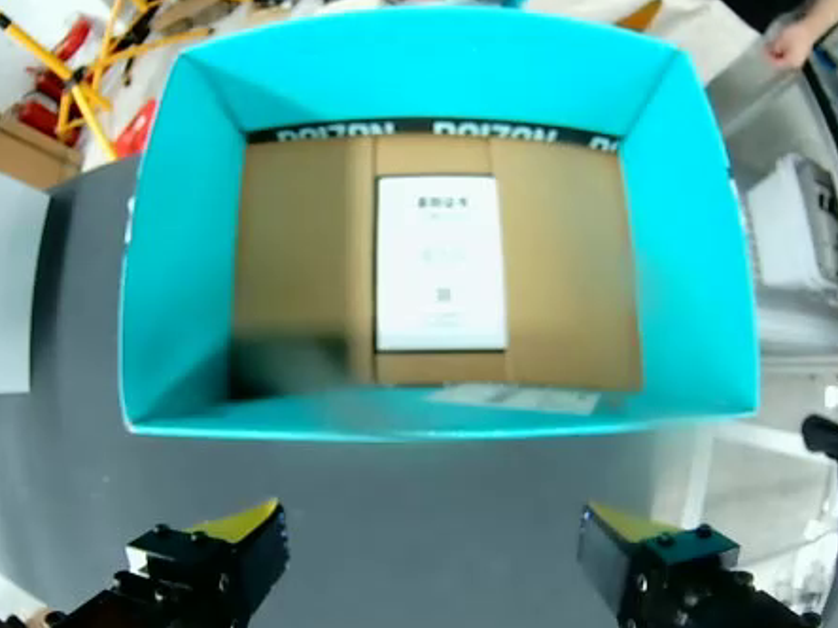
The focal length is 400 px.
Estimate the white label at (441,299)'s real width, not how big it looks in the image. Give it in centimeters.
Approximately 11 cm
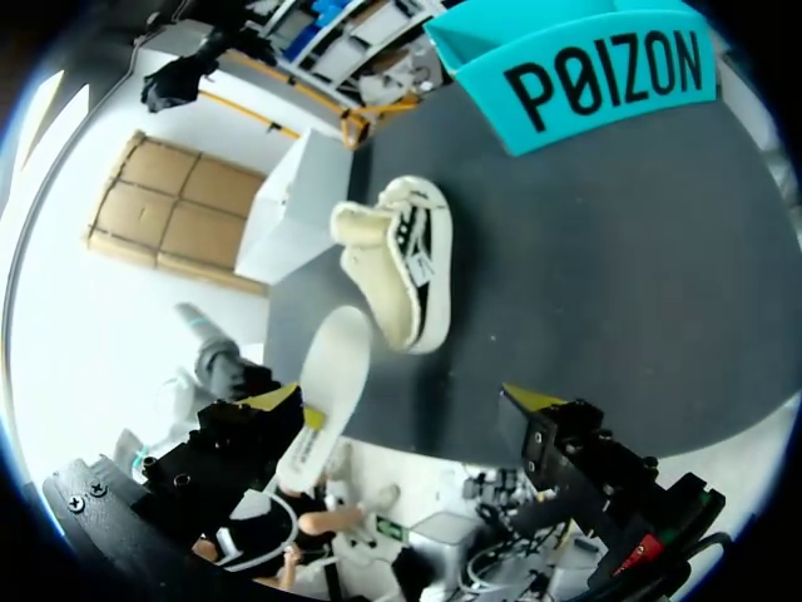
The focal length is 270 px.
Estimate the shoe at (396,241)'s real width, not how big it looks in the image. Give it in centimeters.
Approximately 13 cm
